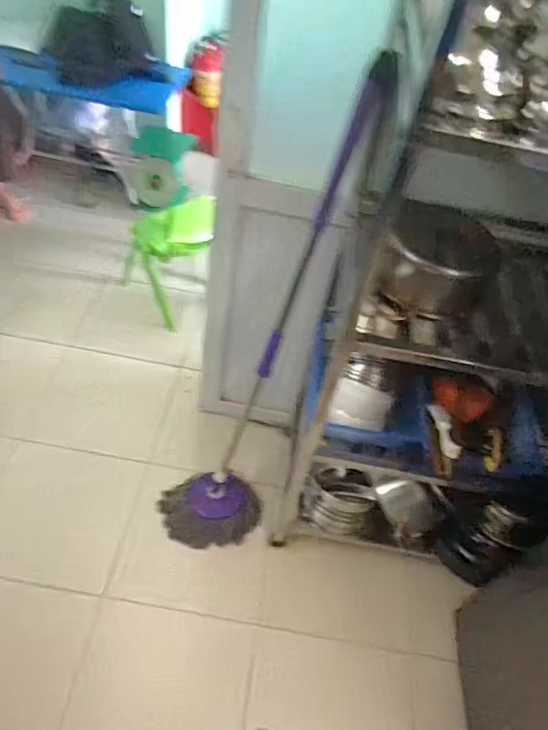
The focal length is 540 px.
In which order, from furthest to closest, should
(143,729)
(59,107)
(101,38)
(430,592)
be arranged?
(59,107) > (101,38) > (430,592) > (143,729)

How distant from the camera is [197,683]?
50.26 inches

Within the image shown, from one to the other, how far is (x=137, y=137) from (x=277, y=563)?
6.649 feet

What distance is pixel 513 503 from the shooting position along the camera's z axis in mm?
1281

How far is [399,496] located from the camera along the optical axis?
1.263m

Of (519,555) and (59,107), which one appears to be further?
(59,107)

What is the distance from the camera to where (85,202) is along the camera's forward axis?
102.89 inches

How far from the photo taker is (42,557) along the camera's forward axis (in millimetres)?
1428

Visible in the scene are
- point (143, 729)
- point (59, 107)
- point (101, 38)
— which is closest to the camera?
point (143, 729)

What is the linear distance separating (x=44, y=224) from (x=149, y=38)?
950 millimetres

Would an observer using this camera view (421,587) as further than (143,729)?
Yes

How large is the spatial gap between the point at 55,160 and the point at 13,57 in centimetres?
44.0

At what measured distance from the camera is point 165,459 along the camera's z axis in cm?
175.9

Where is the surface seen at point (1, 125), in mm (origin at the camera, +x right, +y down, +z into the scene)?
(-1172, -1027, 2311)

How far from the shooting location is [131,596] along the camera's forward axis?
1.359 m

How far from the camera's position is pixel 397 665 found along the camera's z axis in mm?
1304

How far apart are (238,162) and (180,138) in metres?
1.582

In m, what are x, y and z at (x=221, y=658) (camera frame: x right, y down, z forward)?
(-0.128, 0.709, 1.298)

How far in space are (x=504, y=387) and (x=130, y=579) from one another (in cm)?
103.1

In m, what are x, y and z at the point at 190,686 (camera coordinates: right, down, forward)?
(-0.198, 0.760, 1.274)

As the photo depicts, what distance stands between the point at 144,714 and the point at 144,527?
43.2 cm

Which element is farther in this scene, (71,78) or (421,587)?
(71,78)

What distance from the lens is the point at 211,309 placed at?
146.5 cm
